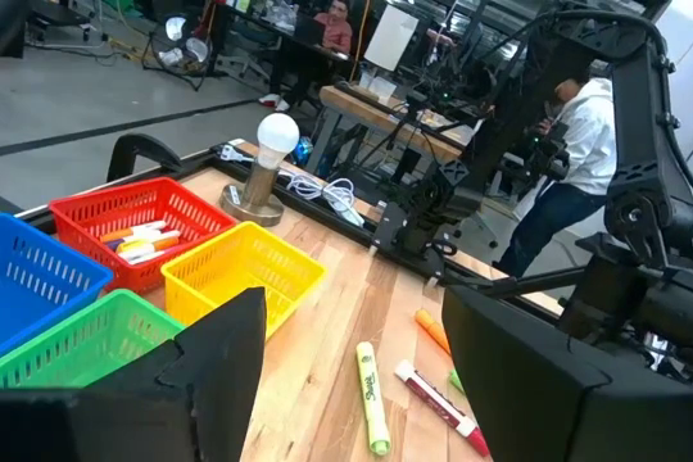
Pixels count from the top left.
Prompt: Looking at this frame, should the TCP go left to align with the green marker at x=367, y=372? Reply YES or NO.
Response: NO

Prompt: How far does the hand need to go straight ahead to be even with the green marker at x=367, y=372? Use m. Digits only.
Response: 0.246

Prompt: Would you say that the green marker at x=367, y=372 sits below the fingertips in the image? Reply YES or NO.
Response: YES

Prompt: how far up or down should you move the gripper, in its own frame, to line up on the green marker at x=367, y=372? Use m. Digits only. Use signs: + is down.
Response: 0.215

